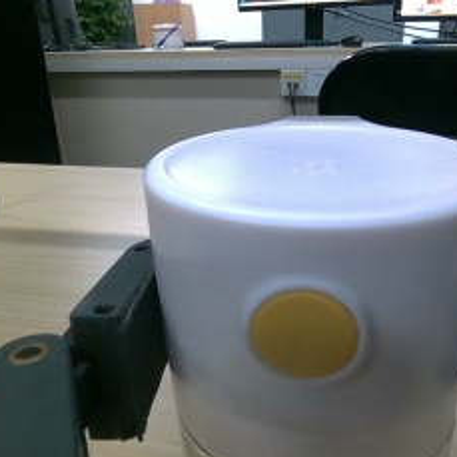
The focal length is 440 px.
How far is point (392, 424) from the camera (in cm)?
6.9
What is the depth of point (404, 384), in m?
0.067
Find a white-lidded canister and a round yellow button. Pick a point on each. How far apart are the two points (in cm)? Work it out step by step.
White-lidded canister: pixel (324, 214), depth ≈ 5.6 cm
Round yellow button: pixel (302, 332), depth ≈ 6.0 cm
Difference in the image plane ≈ 1.6 cm
Depth difference = 6.0 - 5.6 = 0.4 cm
Distance = √(difference in the image plane² + depth difference²) = √(1.6² + 0.4²) = 1.6 cm
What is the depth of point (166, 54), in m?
1.472
